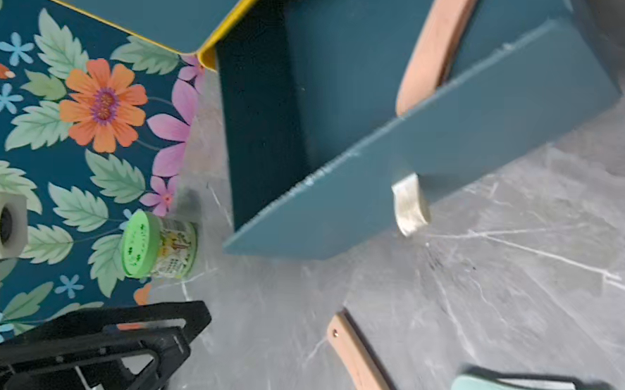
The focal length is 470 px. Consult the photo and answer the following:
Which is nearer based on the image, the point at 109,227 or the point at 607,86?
the point at 607,86

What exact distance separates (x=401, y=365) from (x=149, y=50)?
0.52 m

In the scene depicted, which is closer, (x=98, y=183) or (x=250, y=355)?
(x=250, y=355)

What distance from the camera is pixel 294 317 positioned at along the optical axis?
41.5 centimetres

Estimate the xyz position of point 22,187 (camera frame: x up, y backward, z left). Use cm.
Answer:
(0.5, -63.3, 32.2)

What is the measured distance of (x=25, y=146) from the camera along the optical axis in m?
0.63

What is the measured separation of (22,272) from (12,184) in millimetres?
100

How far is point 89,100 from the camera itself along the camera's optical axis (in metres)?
0.65

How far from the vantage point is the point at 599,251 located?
0.23m

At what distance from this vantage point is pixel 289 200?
0.692ft

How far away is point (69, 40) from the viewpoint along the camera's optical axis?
63.3cm

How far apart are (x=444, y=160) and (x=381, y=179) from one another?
28mm

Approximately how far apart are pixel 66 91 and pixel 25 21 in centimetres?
7.4

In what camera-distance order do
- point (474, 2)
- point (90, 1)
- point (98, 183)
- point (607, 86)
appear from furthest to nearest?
point (98, 183)
point (90, 1)
point (474, 2)
point (607, 86)

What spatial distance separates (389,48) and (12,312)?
58.2cm

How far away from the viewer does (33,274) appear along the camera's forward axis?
65.2cm

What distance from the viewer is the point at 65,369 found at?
258 millimetres

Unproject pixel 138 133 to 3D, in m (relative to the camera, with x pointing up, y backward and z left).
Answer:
(0.073, -0.688, 0.215)

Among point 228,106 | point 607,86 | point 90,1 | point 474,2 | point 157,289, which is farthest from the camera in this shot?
point 157,289

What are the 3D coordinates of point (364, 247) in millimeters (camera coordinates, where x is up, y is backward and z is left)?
(-39, -370, -45)

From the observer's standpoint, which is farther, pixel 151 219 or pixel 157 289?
pixel 157 289

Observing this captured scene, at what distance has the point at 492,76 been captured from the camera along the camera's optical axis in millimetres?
150

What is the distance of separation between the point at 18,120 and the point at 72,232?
0.439 ft
